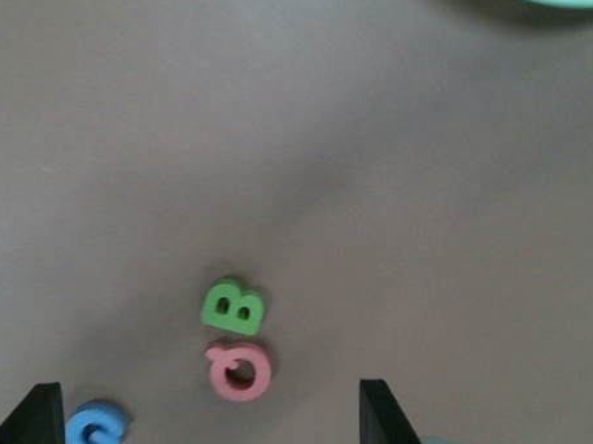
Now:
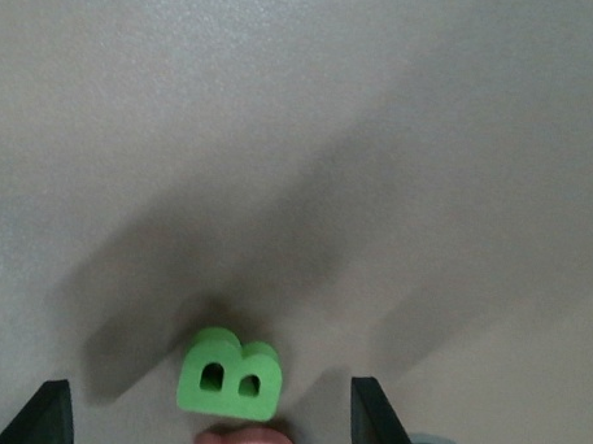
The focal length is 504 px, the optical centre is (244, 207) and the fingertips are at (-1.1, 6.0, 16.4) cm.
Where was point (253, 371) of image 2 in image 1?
[246, 305]
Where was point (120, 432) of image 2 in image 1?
[165, 335]
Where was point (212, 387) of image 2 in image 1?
[221, 312]
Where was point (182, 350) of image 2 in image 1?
[206, 290]
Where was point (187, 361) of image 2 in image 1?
[209, 295]
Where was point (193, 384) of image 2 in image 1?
[211, 309]
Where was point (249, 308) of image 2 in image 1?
[248, 269]
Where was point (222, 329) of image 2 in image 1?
[231, 279]
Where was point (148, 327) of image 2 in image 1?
[189, 274]
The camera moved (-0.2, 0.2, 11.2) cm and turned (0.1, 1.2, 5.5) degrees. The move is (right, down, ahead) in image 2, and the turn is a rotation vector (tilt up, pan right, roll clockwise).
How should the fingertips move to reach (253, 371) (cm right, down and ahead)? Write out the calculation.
Match in image 1: (246, 305)
Lens distortion: small
With the camera's turn undone = (246, 305) rotated by (-0.1, -1.2, -5.5) degrees = (245, 306)
Disparity in y = 306 − 371 = -65 px
Pixels from centre = 306 − 207 = 99 px
Depth = (focal length × move down − pixels from centre × move ahead) / disparity = (504 × 0.2 − 99 × 11.2) / (-65) = (100.8 − 1108.8) / (-65) = -1008 / (-65) = 15.5 cm
Right of the camera = (x − centre x) × depth / focal length = (253 − 244) × 15.5 / 504 = 0.3 cm
Down from the camera = (y − centre y) × depth / focal length = (371 − 207) × 15.5 / 504 = 5.0 cm
Offset = (right, down, depth) − fingertips = (0.3, 5.0, 15.5) − (-1.1, 6.0, 16.4) = (1.4, -1.0, -0.9) cm
Between the fingers? yes
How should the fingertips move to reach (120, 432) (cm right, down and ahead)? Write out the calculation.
Match in image 1: (165, 335)
Lens distortion: small
With the camera's turn undone = (165, 335) rotated by (-0.1, -1.2, -5.5) degrees = (167, 344)
Disparity in y = 344 − 432 = -88 px
Pixels from centre = 344 − 207 = 137 px
Depth = (focal length × move down − pixels from centre × move ahead) / disparity = (504 × 0.2 − 137 × 11.2) / (-88) = (100.8 − 1534.4) / (-88) = -1433.6 / (-88) = 16.3 cm
Right of the camera = (x − centre x) × depth / focal length = (120 − 244) × 16.3 / 504 = -4.0 cm
Down from the camera = (y − centre y) × depth / focal length = (432 − 207) × 16.3 / 504 = 7.3 cm
Offset = (right, down, depth) − fingertips = (-4.0, 7.3, 16.3) − (-1.1, 6.0, 16.4) = (-2.9, 1.3, -0.1) cm
Between the fingers? maybe
